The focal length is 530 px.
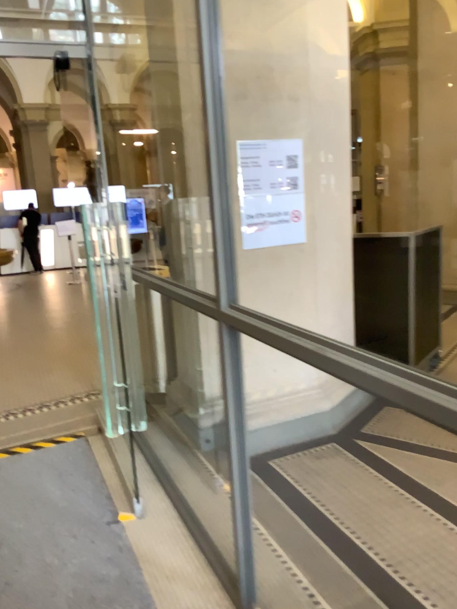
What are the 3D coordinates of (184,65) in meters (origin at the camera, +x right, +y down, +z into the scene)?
(-0.24, -1.33, 2.94)

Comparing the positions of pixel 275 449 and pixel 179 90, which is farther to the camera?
pixel 275 449

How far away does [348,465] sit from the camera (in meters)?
3.04

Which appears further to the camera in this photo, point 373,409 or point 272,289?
point 373,409

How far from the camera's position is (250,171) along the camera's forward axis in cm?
303

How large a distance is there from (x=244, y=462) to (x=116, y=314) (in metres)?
1.14

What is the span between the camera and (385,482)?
2830 millimetres

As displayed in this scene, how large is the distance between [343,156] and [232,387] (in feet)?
7.13

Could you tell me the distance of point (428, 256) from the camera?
4130 millimetres

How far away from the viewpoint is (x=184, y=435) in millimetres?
3512

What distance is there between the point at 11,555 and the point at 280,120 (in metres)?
2.62

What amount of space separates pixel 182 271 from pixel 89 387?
1.76 m

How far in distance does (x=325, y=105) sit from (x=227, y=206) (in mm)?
1970

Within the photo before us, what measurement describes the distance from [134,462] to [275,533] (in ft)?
3.48

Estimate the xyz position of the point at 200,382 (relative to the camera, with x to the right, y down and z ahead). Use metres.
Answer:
(-0.19, 0.52, 3.56)

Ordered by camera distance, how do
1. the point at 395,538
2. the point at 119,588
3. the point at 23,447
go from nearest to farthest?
the point at 119,588
the point at 395,538
the point at 23,447

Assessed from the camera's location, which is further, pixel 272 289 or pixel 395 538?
pixel 272 289

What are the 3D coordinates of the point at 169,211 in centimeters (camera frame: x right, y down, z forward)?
(-37, -58, 333)

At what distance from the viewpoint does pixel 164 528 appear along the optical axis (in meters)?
2.52

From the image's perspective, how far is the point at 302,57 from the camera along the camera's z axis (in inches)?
122

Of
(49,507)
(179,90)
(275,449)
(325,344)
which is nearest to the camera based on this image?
(325,344)

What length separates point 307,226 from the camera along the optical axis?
3.28m

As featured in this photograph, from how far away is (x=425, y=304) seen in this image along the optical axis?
413cm
